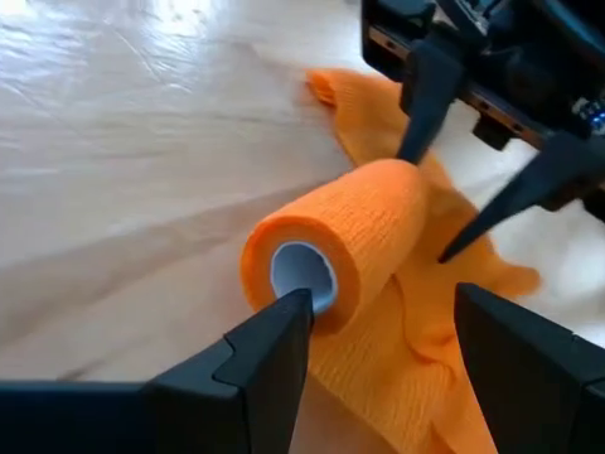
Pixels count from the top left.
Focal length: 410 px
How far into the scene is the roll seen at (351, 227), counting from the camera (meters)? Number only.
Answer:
0.116
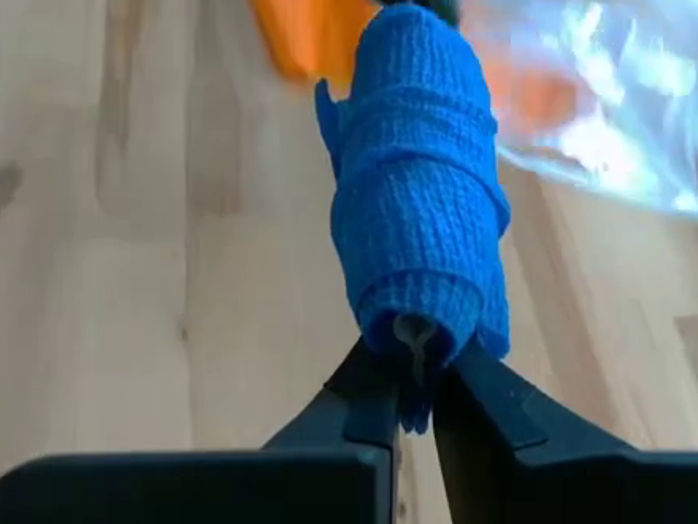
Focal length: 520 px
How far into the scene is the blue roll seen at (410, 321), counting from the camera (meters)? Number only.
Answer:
0.086
